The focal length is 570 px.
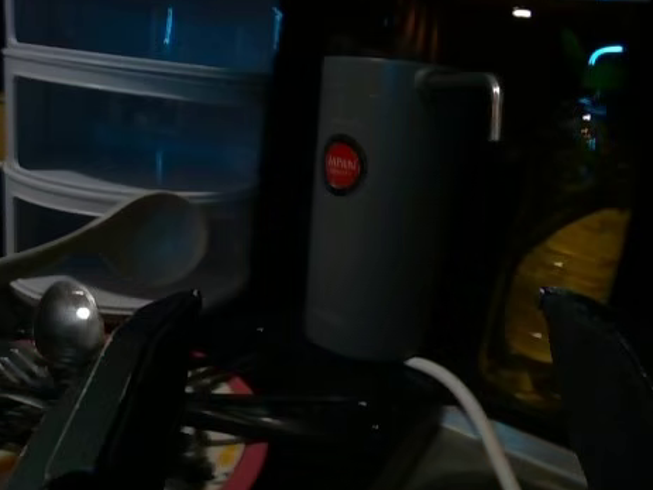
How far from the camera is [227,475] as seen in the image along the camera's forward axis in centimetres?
30.2

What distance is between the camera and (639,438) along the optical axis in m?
0.077

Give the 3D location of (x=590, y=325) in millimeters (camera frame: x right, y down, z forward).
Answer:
(42, 13, 92)

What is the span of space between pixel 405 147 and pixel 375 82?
2.06 inches

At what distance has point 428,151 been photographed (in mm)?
424

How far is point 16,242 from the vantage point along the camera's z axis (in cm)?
48.4

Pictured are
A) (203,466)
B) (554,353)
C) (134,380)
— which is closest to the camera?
(134,380)

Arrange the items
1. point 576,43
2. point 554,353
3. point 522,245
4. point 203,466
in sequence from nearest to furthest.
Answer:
point 554,353 < point 203,466 < point 576,43 < point 522,245

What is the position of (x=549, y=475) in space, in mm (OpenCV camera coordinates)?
(161, 166, 418)

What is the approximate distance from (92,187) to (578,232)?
1.259 ft

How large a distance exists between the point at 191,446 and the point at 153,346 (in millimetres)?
255

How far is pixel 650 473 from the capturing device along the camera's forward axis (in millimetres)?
74

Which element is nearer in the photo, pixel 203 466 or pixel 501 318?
pixel 203 466

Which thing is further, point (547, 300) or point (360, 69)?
point (360, 69)

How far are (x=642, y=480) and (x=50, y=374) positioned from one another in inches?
13.04

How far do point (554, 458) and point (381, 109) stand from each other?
0.287 meters

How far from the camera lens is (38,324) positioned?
34.6 cm

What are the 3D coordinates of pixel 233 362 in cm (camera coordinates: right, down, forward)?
(-7.0, 8.7, 42.9)

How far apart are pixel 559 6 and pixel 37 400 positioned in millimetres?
466

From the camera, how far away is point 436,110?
0.413 meters

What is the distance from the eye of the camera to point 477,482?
0.413 m

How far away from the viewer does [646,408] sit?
0.250ft

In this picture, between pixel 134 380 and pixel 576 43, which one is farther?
pixel 576 43
